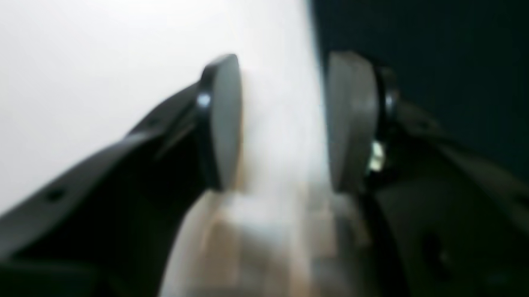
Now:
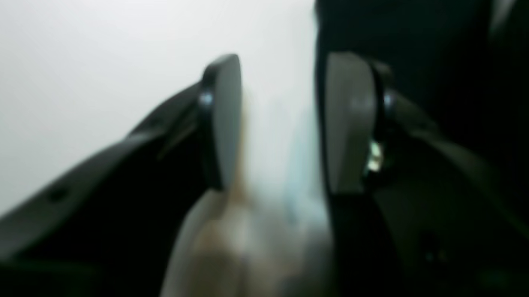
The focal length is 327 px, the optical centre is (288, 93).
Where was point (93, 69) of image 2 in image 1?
[11, 14]
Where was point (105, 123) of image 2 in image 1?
[35, 76]
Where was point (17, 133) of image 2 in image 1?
out of view
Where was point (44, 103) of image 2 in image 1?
out of view
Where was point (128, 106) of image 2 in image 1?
[59, 53]
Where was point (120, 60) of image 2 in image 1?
[41, 1]
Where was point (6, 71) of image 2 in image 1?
out of view
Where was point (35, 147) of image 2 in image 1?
out of view
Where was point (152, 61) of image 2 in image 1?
out of view
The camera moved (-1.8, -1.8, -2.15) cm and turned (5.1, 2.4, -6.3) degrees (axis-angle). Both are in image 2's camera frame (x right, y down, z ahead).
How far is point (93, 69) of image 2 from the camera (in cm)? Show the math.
In image 1: (11, 14)
Lens distortion: small
With the camera's turn undone = (11, 14) rotated by (-5.1, -2.4, 6.3) degrees = (2, 11)
Parallax in x = 2 - 93 = -91 px
Pixels from centre = 2 - 288 = -286 px
Depth = (focal length × move right - pixels from centre × move ahead) / parallax = (327 × (-1.8) - (-286) × (-2.15)) / (-91) = (-588.6 - 614.9) / (-91) = -1203.5 / (-91) = 13.2 cm
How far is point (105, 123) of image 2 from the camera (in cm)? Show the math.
In image 1: (35, 76)
Lens distortion: small
With the camera's turn undone = (35, 76) rotated by (-5.1, -2.4, 6.3) degrees = (16, 76)
Parallax in x = 16 - 105 = -89 px
Pixels from centre = 16 - 288 = -272 px
Depth = (focal length × move right - pixels from centre × move ahead) / parallax = (327 × (-1.8) - (-272) × (-2.15)) / (-89) = (-588.6 - 584.8) / (-89) = -1173.4 / (-89) = 13.2 cm
